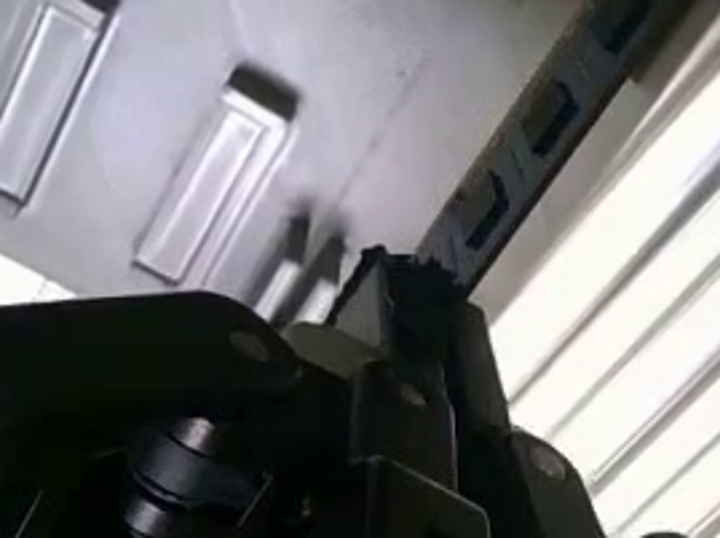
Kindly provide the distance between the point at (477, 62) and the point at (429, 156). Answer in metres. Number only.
0.025

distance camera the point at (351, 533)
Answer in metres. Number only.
0.088

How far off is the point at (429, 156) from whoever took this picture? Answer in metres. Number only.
0.264

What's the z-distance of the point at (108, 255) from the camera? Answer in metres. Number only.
0.275

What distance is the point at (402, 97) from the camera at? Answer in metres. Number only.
0.258

